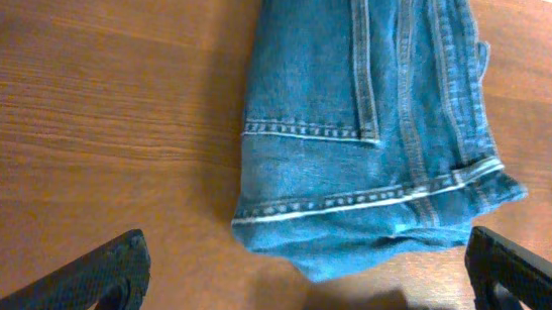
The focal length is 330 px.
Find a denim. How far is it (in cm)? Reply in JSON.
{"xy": [372, 168], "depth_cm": 25.1}
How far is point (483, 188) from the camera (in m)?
0.262
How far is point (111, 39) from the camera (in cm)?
26.8
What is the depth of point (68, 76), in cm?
25.3
